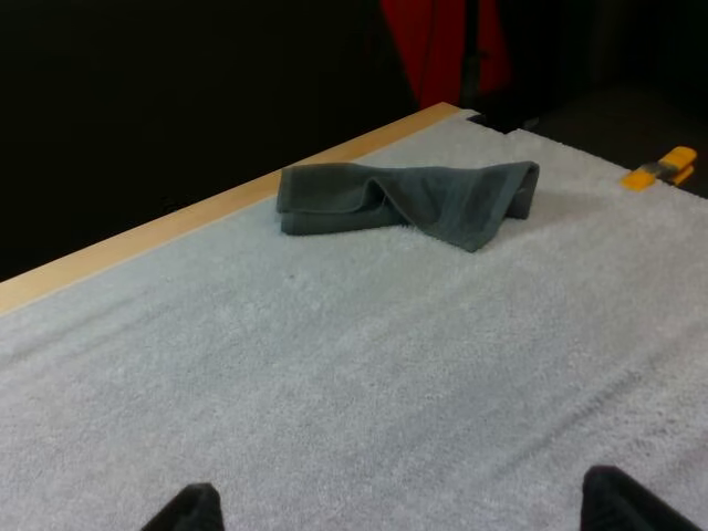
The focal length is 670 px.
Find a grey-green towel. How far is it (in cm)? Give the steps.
Position in the image: (460, 207)
Endpoints: (278, 209), (530, 206)
Span in pixels = √((530 − 278)² + (209 − 206)²) = 252 px
Actual span ≈ 24.6 cm
Depth = focal length × actual span / span in pixels = 670 × 24.6 / 252 = 65.4 cm
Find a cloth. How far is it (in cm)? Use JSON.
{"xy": [379, 378], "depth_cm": 49.3}
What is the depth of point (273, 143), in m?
0.991
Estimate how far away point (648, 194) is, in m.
0.658
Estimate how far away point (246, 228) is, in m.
0.671
